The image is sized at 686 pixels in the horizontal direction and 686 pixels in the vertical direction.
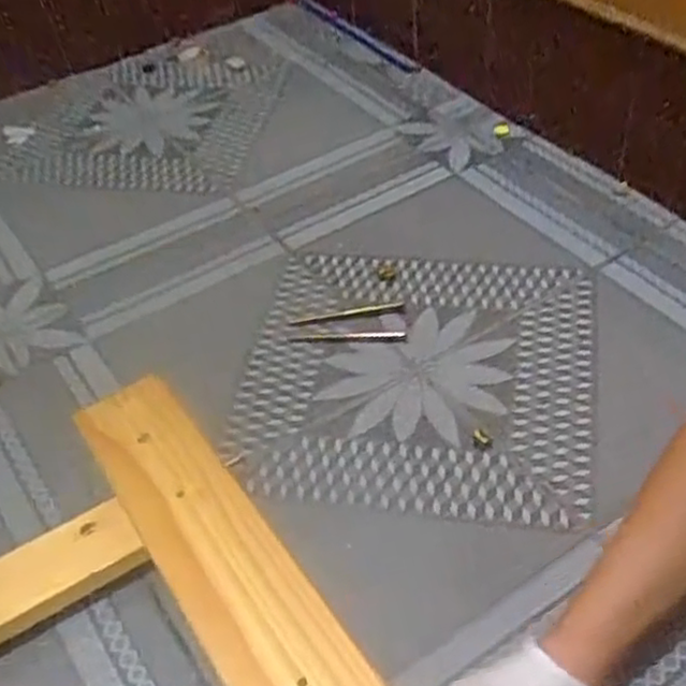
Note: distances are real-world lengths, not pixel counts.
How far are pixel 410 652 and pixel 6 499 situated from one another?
36.3cm

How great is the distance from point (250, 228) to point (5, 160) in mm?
331

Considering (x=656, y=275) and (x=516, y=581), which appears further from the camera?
(x=656, y=275)

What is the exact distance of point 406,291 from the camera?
2.525ft

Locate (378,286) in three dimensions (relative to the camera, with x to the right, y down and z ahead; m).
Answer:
(0.039, -0.053, 0.778)

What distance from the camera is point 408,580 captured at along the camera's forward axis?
1.748 feet

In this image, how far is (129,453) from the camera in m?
0.509

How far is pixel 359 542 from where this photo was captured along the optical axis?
561mm

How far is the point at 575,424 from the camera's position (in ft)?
2.060

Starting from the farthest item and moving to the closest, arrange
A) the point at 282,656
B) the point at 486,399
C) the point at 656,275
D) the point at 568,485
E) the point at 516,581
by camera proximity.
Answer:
the point at 656,275 > the point at 486,399 > the point at 568,485 > the point at 516,581 > the point at 282,656

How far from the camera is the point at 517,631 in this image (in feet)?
1.615

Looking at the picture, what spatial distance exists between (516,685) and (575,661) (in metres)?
0.035

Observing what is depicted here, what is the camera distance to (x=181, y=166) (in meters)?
0.976

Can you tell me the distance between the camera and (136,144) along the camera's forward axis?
3.343ft

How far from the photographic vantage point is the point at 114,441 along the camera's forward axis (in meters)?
0.520

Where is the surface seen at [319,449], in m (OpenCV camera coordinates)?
(-0.019, 0.094, 0.636)

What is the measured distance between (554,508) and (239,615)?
0.927 ft

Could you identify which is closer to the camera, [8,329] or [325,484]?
[325,484]

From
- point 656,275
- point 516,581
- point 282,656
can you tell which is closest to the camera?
point 282,656

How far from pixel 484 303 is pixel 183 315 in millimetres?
305

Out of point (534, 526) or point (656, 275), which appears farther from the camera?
point (656, 275)

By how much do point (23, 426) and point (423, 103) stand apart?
0.656 metres

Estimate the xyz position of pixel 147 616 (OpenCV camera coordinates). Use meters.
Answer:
(-0.143, 0.202, 0.532)
